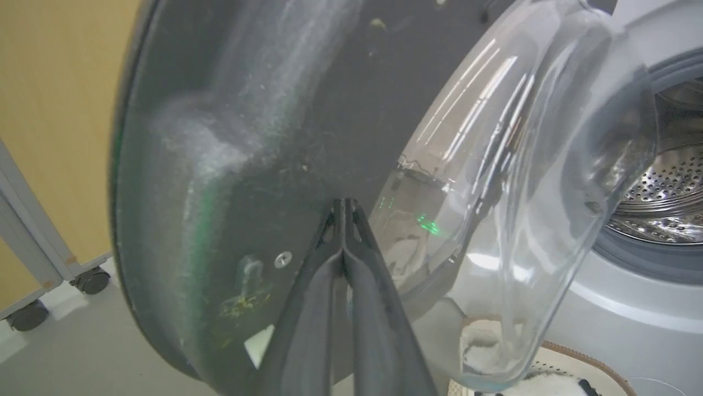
> Distance of the spot at pixel x=107, y=290 from the lens, in millimeters?
around 634 mm
> Would you say the spot at pixel x=612, y=314 sits under 200 mm away from the camera? True or false?
false
> Is it the spot at pixel x=71, y=25 or the spot at pixel x=617, y=220 that's farther from the camera?
the spot at pixel x=617, y=220
> I'd like to know the distance between the spot at pixel x=590, y=362 and the spot at pixel x=107, y=290. Give it in millimeters.
around 1034 mm
> How much more remote from the camera is the spot at pixel x=590, y=362 than the spot at pixel x=58, y=38, in millimeters?
around 127 mm
> How far is the spot at pixel x=590, y=268 away from the spot at pixel x=612, y=314, in millimeters?
around 89 mm
